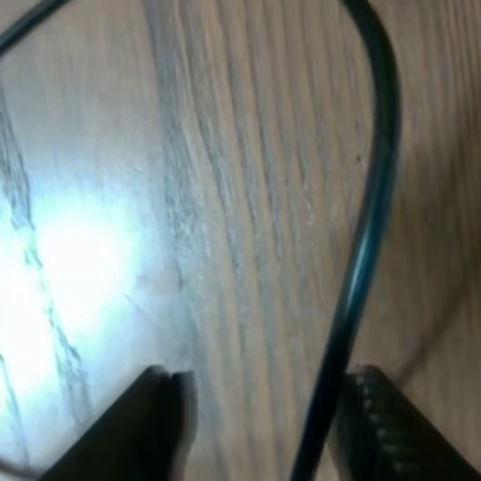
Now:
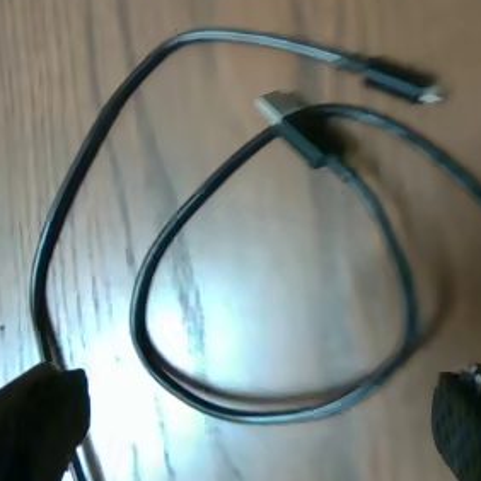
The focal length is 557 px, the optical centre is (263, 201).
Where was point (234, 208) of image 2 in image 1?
[61, 59]
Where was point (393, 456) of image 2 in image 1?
[241, 322]
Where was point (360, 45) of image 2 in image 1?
out of view
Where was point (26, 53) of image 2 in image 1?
out of view
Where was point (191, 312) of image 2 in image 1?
[15, 181]
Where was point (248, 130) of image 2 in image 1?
out of view
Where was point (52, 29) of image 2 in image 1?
out of view
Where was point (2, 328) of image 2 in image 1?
out of view
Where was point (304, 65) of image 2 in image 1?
out of view
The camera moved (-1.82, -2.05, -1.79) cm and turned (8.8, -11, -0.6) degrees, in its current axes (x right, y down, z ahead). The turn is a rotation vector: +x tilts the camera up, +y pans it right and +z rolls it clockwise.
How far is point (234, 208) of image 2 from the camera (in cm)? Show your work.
Match in image 1: (61, 59)
Lens distortion: small
With the camera's turn undone = (61, 59) rotated by (-8.8, 11, 0.6) degrees = (180, 151)
Parallax in y = 151 - 208 = -57 px
Pixels from centre = 151 - 201 = -50 px
Depth = (focal length * move down - pixels from centre * move ahead) / parallax = (557 * (-2.05) - (-50) * (-1.79)) / (-57) = (-1141.85 - 89.5) / (-57) = -1231.35 / (-57) = 21.6 cm
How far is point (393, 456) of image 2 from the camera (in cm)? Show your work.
Match in image 1: (241, 322)
Lens distortion: small
With the camera's turn undone = (241, 322) rotated by (-8.8, 11, 0.6) degrees = (349, 418)
Parallax in x = 349 - 393 = -44 px
Pixels from centre = 349 - 263 = 86 px
Depth = (focal length * move right - pixels from centre * move ahead) / parallax = (557 * (-1.82) - 86 * (-1.79)) / (-44) = (-1013.74 - (-153.94)) / (-44) = -859.8 / (-44) = 19.5 cm
